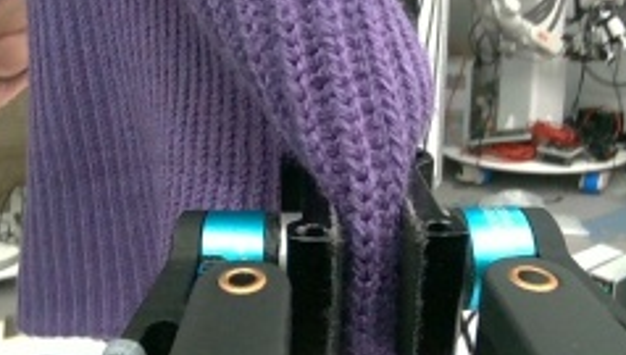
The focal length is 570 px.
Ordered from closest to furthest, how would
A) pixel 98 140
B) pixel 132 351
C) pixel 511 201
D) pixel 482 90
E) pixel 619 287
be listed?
pixel 132 351, pixel 98 140, pixel 619 287, pixel 511 201, pixel 482 90

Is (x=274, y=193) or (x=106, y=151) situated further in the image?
(x=106, y=151)

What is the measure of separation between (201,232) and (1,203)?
2928 mm

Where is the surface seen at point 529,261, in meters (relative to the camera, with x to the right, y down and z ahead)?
(0.030, 0.011, 0.079)

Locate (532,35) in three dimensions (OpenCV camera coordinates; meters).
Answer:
(0.995, -0.645, 2.611)

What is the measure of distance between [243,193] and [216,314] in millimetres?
70

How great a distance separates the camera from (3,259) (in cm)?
205.5

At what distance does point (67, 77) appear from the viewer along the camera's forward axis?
0.528 ft

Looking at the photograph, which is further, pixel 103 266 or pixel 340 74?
pixel 103 266

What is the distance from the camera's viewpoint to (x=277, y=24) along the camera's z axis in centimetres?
9.6

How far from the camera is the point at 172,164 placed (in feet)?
0.47

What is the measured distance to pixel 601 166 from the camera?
2693 mm

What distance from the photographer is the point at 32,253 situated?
0.561ft

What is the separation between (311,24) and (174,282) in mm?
48

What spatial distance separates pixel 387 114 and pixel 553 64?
3.01 m

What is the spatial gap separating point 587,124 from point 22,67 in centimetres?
314.2

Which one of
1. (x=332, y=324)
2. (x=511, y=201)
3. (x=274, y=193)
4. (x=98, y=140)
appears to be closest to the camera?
(x=332, y=324)

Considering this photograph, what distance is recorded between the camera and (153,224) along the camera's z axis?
0.16 m

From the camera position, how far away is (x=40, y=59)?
16.2 centimetres

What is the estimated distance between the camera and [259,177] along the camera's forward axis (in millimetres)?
133

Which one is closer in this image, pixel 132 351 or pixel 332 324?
pixel 132 351

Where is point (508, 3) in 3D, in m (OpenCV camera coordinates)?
(0.871, -0.774, 2.558)

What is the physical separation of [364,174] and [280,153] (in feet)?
0.11
